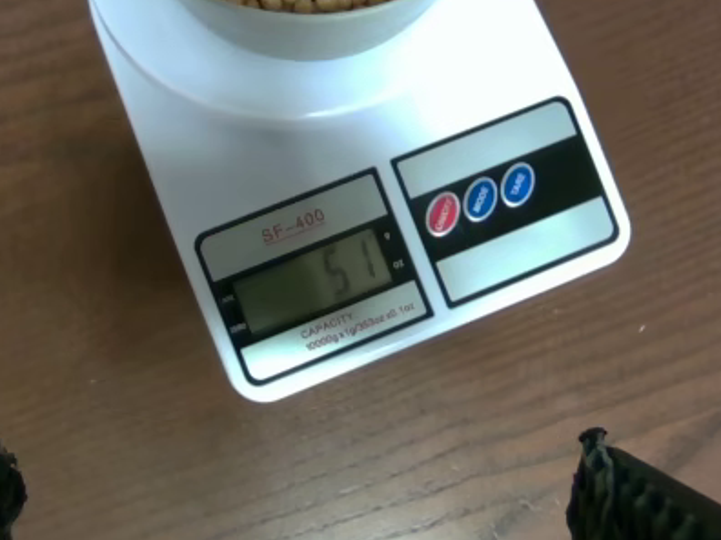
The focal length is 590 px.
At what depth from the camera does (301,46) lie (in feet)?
0.58

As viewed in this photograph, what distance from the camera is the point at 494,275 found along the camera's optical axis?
0.21 meters

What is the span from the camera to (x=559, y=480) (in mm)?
221

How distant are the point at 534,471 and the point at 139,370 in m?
0.15

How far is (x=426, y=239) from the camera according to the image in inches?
8.29

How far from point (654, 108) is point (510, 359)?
11.7 cm

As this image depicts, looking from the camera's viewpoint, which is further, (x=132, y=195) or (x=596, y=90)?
(x=596, y=90)

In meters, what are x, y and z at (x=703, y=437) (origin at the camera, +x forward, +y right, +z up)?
(0.230, 0.126, -0.062)

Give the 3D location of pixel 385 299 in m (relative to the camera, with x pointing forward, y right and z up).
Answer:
(0.207, 0.008, -0.010)

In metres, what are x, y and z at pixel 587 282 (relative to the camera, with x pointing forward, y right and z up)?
(0.233, 0.085, -0.005)

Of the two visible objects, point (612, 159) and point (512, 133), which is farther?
point (612, 159)

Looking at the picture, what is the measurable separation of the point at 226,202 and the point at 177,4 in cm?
6.5

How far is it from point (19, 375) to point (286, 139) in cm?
12.8

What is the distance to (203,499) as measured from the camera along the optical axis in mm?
204

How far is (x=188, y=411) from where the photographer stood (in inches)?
8.16

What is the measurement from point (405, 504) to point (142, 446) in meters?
0.10

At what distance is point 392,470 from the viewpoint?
0.21 meters

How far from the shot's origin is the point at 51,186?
0.21 metres

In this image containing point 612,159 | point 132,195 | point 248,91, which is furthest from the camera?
point 612,159

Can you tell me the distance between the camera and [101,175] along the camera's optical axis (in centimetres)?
21.5

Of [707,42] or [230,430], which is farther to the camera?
[707,42]

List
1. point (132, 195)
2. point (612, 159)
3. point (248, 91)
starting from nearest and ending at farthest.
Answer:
point (248, 91), point (132, 195), point (612, 159)

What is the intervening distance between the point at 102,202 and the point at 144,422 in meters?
0.08
